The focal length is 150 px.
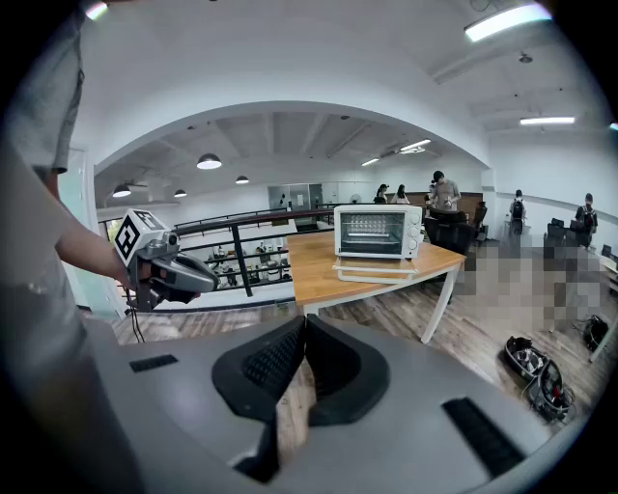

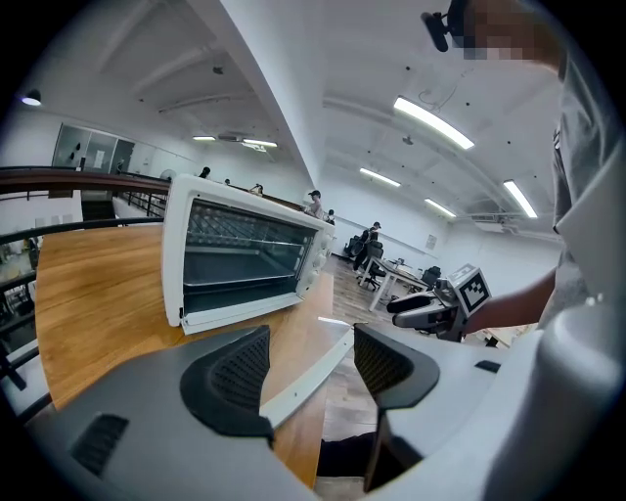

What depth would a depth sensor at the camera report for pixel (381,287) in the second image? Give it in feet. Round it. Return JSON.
{"answer_ft": 7}
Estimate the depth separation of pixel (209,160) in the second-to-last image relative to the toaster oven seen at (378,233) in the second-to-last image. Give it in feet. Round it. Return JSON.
{"answer_ft": 5}
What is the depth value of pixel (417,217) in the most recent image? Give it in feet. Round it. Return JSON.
{"answer_ft": 15}
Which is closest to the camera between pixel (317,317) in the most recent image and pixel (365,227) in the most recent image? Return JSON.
{"answer": "pixel (317,317) in the most recent image"}
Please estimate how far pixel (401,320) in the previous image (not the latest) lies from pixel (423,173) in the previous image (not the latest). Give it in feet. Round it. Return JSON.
{"answer_ft": 18}
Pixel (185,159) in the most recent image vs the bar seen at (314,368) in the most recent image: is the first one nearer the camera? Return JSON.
{"answer": false}
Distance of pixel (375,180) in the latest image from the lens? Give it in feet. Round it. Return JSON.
{"answer_ft": 15}
